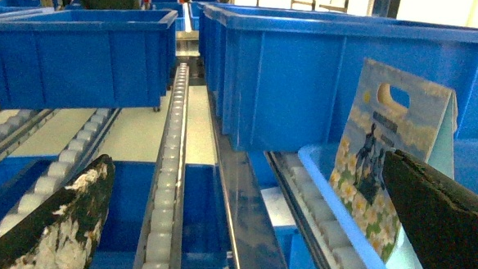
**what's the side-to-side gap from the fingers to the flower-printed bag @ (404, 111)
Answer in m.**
Right 0.144 m

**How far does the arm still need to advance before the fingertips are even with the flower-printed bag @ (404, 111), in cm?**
Approximately 15.2 cm

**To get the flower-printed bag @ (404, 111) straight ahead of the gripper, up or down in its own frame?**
Down

